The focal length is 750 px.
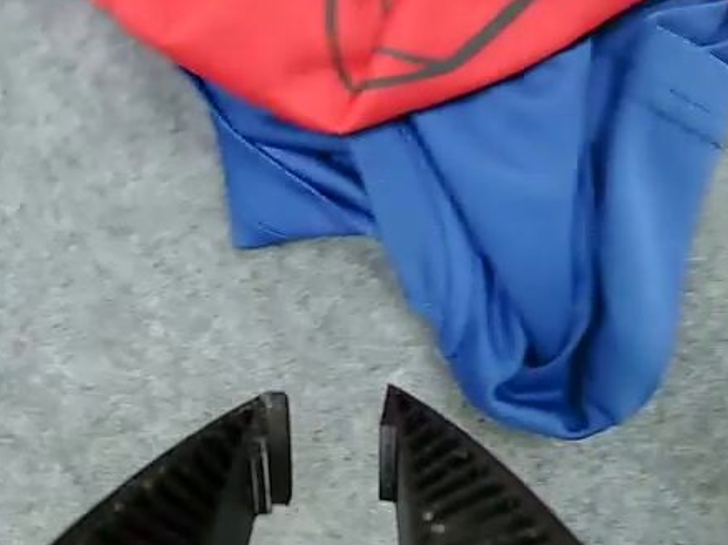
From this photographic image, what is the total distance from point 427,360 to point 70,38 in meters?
0.147

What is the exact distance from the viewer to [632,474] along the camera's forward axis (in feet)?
0.827

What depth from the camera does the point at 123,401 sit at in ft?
0.805

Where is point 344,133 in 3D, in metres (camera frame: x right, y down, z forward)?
(-0.006, -0.039, 0.214)

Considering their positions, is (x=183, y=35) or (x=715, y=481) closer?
(x=183, y=35)

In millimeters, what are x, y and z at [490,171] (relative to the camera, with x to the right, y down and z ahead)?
(35, -28, 216)

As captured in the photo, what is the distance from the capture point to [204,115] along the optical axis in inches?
9.01

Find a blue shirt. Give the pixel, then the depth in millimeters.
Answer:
[554, 234], 219 millimeters

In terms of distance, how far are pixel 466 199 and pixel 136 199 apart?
0.101m

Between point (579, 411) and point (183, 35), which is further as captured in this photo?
point (579, 411)

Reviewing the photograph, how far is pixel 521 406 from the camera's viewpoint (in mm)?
233

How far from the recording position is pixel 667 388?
0.245 m

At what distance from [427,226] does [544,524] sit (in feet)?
0.440

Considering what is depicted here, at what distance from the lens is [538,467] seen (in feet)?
0.822

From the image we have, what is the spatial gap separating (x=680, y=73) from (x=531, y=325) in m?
0.082

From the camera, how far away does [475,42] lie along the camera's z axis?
0.205 metres

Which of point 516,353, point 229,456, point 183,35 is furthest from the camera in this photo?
point 516,353

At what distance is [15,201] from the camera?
0.761 ft
